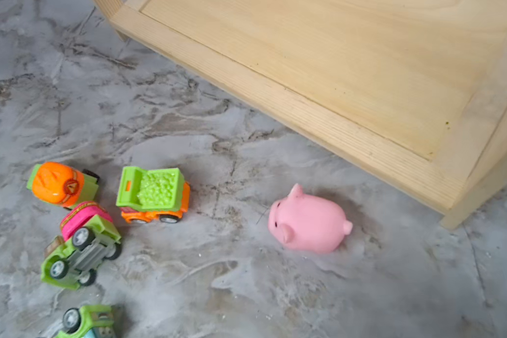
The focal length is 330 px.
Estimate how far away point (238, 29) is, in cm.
24.9
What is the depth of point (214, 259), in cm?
21.5
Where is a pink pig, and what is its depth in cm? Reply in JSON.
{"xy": [307, 224], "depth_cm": 18.5}
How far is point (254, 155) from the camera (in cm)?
23.5
